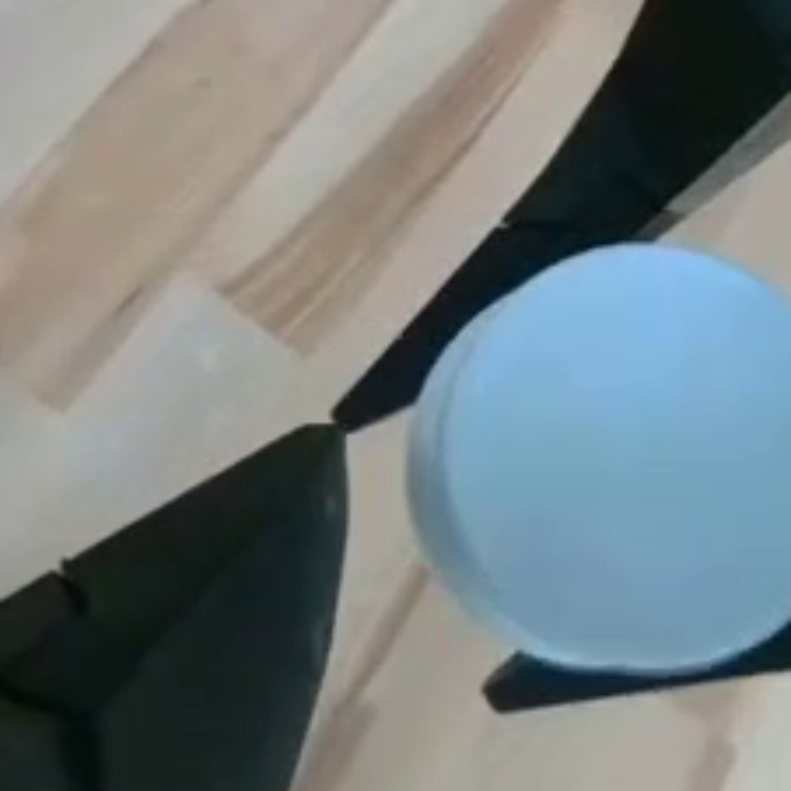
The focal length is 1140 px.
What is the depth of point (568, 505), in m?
0.094
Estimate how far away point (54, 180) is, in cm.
28.4
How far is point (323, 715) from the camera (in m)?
0.292
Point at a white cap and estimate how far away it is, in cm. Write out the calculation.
Position in the image: (635, 456)
Opposite edges: (631, 246), (631, 673)
Apparent span = 673 - 246 = 427 px
True span ≈ 3.6 cm
Distance = focal length · true span / apparent span = 1140 · 3.6 / 427 = 9.6 cm
